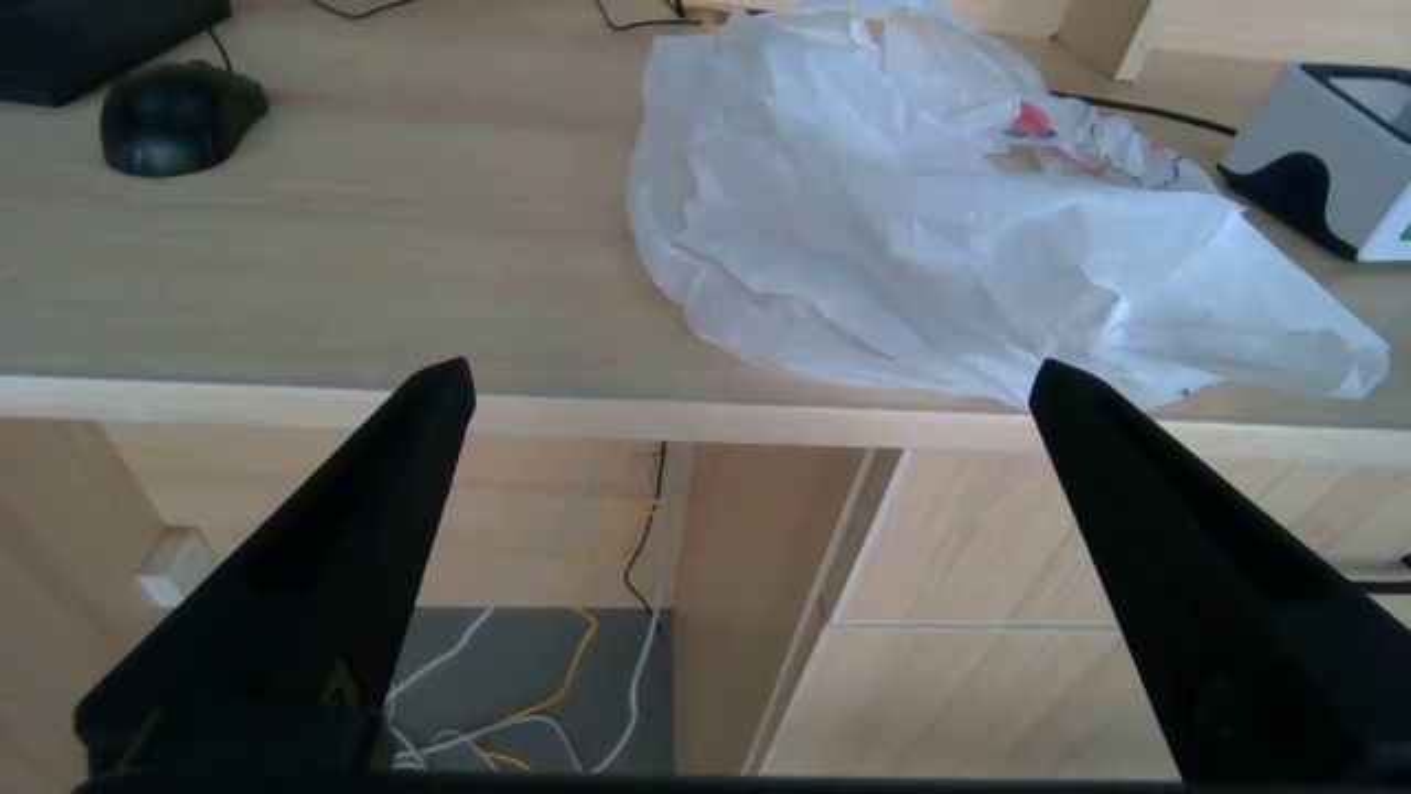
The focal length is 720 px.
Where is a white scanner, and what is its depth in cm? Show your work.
Position in the image: (1323, 144)
Endpoints: (1313, 65), (1313, 241)
Apparent size = 241 - 65 = 176 px
Real size ≈ 10.6 cm
Distance from the camera = focal length * real size / apparent size = 720 * 10.6 / 176 = 43.4 cm
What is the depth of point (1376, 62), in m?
0.66
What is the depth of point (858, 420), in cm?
28.1
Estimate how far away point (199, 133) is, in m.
0.35
